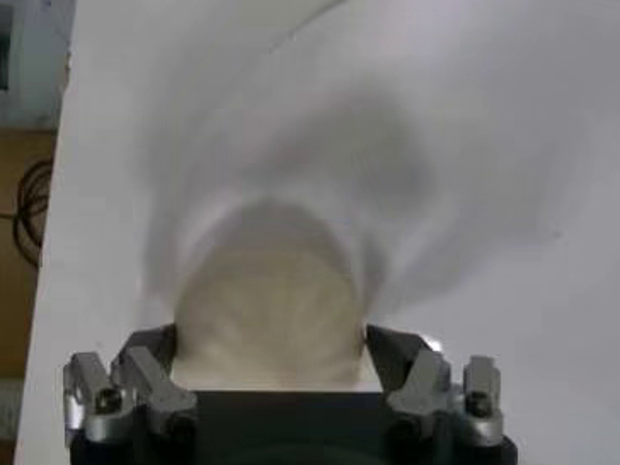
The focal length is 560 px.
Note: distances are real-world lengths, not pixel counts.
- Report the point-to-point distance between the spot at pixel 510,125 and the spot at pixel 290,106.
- I'd say 0.091 m.
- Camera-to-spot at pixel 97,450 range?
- Maybe 0.138 m.
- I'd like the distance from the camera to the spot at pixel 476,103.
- Somewhere near 0.235 m.
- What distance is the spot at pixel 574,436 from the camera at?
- The camera is 0.252 m from the spot at pixel 574,436.
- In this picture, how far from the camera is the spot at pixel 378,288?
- That's 0.248 m.
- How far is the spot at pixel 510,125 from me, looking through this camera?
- 0.238 m, roughly.
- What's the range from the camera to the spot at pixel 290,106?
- Depth: 0.227 m.
